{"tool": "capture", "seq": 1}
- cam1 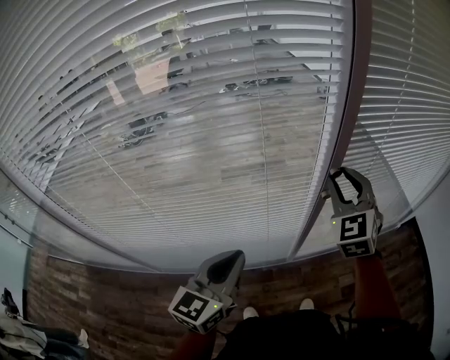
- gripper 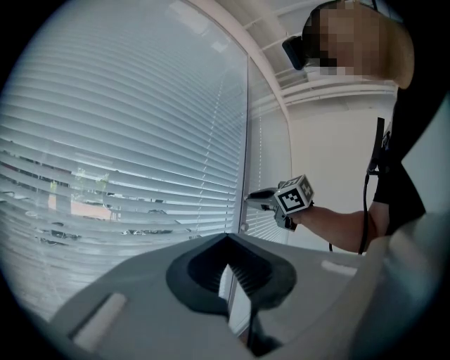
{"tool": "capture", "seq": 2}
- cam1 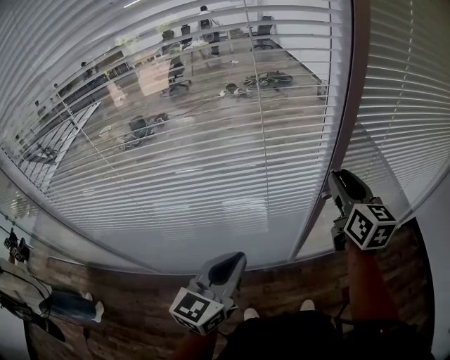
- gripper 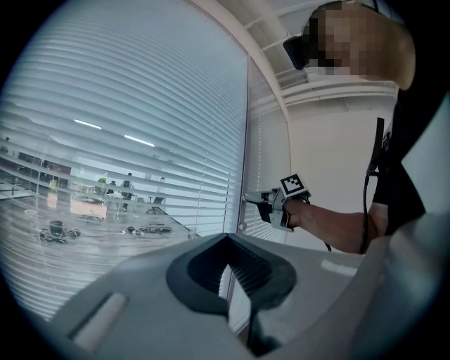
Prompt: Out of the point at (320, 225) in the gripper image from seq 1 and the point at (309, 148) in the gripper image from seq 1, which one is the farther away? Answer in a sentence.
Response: Between the point at (320, 225) in the gripper image from seq 1 and the point at (309, 148) in the gripper image from seq 1, the more distant from the lens is the point at (309, 148) in the gripper image from seq 1.

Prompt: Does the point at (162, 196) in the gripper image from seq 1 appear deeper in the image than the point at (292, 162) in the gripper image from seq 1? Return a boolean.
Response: false

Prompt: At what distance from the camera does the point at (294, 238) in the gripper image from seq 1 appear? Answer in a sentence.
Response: Looking through the camera, the point at (294, 238) in the gripper image from seq 1 is about 1.080 m away.

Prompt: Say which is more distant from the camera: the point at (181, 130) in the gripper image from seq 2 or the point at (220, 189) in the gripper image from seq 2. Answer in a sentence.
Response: Comparing the point at (181, 130) in the gripper image from seq 2 with the point at (220, 189) in the gripper image from seq 2, the object at greater depth is the point at (220, 189) in the gripper image from seq 2.

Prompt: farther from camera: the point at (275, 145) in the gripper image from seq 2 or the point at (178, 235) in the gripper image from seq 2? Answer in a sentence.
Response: Out of the point at (275, 145) in the gripper image from seq 2 and the point at (178, 235) in the gripper image from seq 2, the one further from the camera is the point at (275, 145) in the gripper image from seq 2.

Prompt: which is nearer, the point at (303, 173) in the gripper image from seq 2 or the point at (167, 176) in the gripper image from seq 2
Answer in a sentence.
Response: Checking the point at (303, 173) in the gripper image from seq 2 against the point at (167, 176) in the gripper image from seq 2, the one with less depth is the point at (167, 176) in the gripper image from seq 2.

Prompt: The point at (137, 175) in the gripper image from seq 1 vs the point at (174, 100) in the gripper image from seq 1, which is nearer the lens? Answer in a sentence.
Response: Comparing the point at (137, 175) in the gripper image from seq 1 with the point at (174, 100) in the gripper image from seq 1, the nearer to the camera is the point at (137, 175) in the gripper image from seq 1.

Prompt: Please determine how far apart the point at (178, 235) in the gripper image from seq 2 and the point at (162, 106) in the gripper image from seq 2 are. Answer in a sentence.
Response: Measured in 3D, the distance from the point at (178, 235) in the gripper image from seq 2 to the point at (162, 106) in the gripper image from seq 2 is 0.327 m.

